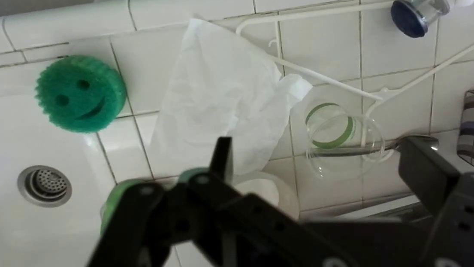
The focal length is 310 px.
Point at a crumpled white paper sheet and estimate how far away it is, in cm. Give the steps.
Location: (224, 99)
Opposite edges: (166, 91), (281, 135)
Apparent size = √((281 − 166)² + (135 − 91)²) = 123 px
True size ≈ 18.2 cm
Depth = focal length × true size / apparent size = 310 × 18.2 / 123 = 45.9 cm
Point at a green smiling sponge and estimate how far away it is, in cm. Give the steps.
Location: (81, 94)
Opposite edges: (51, 122), (108, 65)
Apparent size = √((108 − 51)² + (122 − 65)²) = 81 px
True size ≈ 10.2 cm
Depth = focal length × true size / apparent size = 310 × 10.2 / 81 = 39.0 cm
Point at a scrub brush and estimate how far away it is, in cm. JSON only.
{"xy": [429, 1], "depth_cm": 38.4}
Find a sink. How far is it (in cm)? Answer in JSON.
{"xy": [8, 130], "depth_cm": 44.7}
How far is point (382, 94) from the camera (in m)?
0.473
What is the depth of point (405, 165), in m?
0.157
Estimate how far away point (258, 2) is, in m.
0.409
